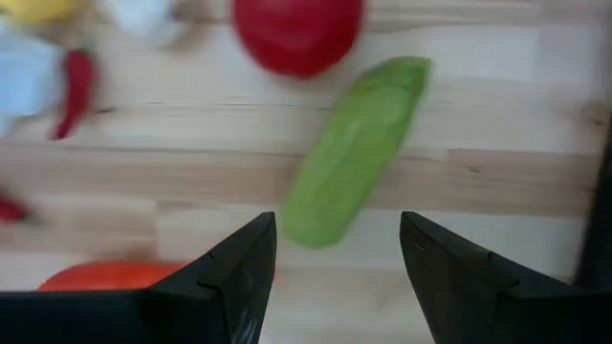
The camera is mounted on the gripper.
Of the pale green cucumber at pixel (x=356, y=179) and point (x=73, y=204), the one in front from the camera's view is the pale green cucumber at pixel (x=356, y=179).
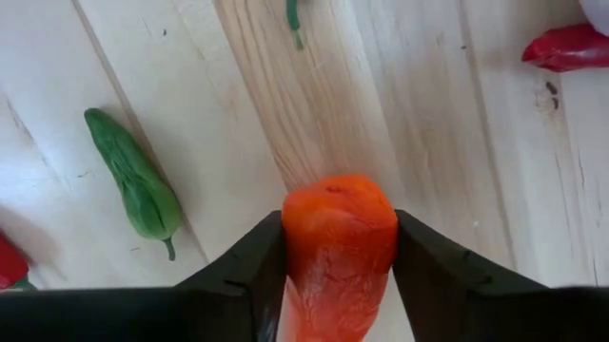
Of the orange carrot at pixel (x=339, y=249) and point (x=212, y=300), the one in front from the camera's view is point (x=212, y=300).
